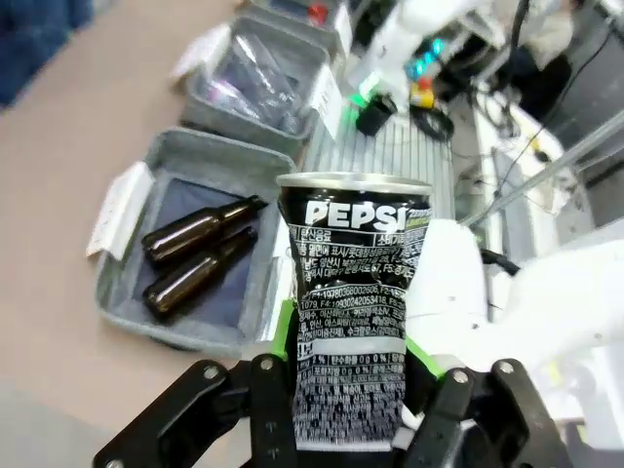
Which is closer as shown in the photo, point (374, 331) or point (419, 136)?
point (374, 331)

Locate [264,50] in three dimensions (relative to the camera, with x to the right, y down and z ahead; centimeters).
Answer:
(-10.4, -41.4, 69.3)

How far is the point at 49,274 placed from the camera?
1.375ft

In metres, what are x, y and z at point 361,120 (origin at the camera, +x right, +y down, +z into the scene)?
(0.139, -0.336, 0.956)

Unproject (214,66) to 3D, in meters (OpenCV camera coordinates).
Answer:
(-0.184, -0.326, 0.598)

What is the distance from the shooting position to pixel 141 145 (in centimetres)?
55.2

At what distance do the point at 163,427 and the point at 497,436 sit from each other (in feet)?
0.33

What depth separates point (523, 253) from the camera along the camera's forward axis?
873 mm

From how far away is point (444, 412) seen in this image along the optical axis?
85 mm

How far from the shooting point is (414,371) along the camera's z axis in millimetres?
113

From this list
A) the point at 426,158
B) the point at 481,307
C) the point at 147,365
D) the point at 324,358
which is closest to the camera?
the point at 324,358

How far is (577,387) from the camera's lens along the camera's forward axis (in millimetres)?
585

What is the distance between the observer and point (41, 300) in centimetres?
40.1

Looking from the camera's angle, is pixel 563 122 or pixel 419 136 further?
pixel 563 122

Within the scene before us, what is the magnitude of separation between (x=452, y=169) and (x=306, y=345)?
1085mm

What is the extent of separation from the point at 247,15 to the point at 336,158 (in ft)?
1.37

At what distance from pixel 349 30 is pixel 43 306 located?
91.3 centimetres

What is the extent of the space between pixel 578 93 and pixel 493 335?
11.175ft

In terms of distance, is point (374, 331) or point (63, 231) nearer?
point (374, 331)

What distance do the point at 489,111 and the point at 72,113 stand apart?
1263 mm

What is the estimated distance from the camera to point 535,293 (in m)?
0.32

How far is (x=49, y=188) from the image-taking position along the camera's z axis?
0.46 m

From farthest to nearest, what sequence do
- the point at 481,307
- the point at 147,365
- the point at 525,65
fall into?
the point at 525,65, the point at 147,365, the point at 481,307
